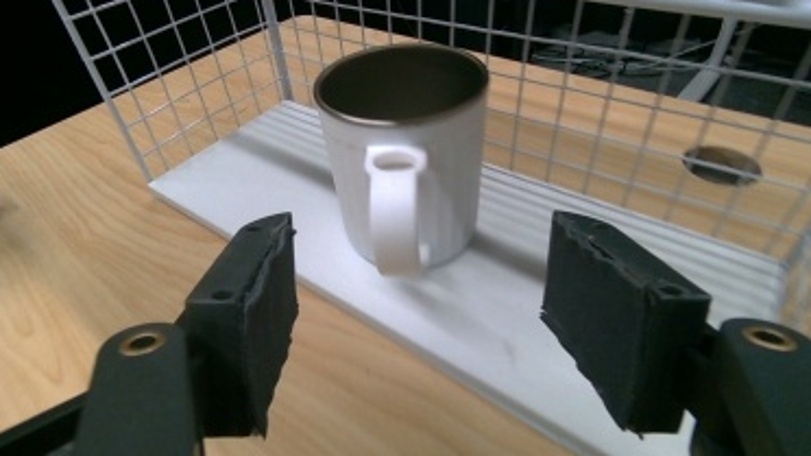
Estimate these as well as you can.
<question>From the mug near (402, 92), how far is the white handle near (395, 162)?
(a) 0.051 metres
(b) 0.087 metres
(c) 0.018 metres
(d) 0.030 metres</question>
<answer>(b)</answer>
<question>will need to grip the mug near (402, 92), how wide is it
(a) 0.075 metres
(b) 0.128 metres</question>
<answer>(a)</answer>
<question>Which one is more distant from the lens: the white handle near (395, 162) or the mug near (402, 92)?
(a) the white handle
(b) the mug</question>
<answer>(b)</answer>
